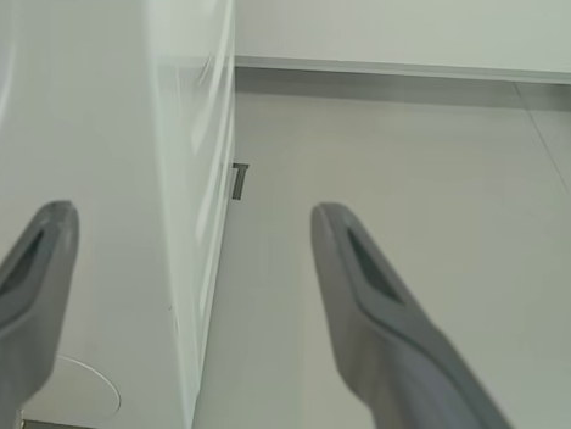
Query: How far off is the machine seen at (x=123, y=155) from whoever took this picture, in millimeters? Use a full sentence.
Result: The range from the camera to the machine seen at (x=123, y=155) is 318 mm.
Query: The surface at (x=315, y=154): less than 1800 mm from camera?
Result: Yes
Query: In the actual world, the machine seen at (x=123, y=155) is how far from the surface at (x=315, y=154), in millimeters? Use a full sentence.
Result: The actual distance between the machine seen at (x=123, y=155) and the surface at (x=315, y=154) is close to 625 mm.
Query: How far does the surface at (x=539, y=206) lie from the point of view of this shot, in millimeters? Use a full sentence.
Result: The depth of the surface at (x=539, y=206) is 852 mm.
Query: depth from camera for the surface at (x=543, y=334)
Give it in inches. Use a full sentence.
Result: From the viewpoint of this photo, the surface at (x=543, y=334) is 26.7 in away.
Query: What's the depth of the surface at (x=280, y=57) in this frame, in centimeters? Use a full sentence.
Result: The distance from the camera to the surface at (x=280, y=57) is 96.2 cm.
